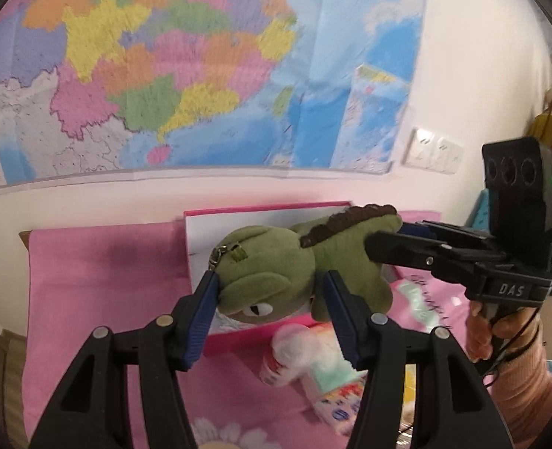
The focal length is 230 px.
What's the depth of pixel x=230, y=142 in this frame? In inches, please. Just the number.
11.8

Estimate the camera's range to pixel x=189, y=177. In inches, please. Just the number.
12.3

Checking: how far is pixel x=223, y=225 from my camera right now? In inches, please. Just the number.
13.0

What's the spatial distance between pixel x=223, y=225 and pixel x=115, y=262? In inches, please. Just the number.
8.0

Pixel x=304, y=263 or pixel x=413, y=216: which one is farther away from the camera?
pixel x=413, y=216

